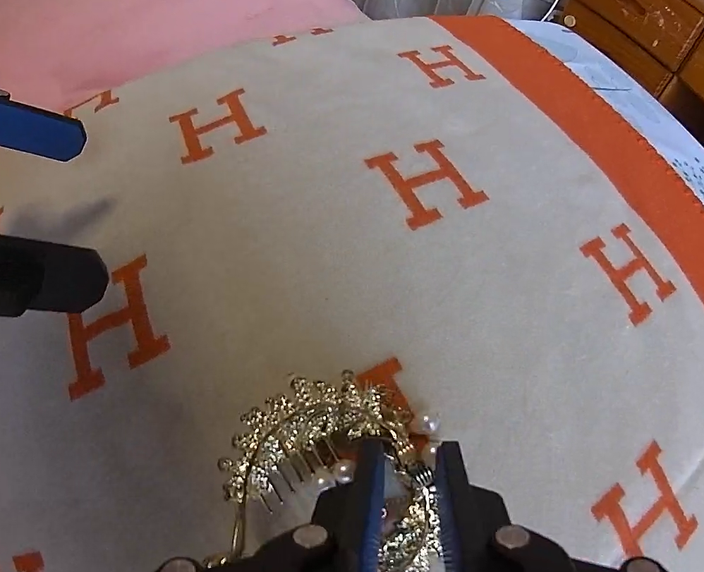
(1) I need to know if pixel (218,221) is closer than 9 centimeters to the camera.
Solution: nope
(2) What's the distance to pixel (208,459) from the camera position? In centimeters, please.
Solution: About 12.6 centimeters from the camera.
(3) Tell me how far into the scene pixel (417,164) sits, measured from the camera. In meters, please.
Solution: Its depth is about 0.199 meters.
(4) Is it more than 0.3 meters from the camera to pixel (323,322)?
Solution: nope
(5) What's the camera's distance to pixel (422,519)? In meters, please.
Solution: Depth: 0.116 meters.
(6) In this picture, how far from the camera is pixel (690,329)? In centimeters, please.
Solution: 16.3 centimeters from the camera.
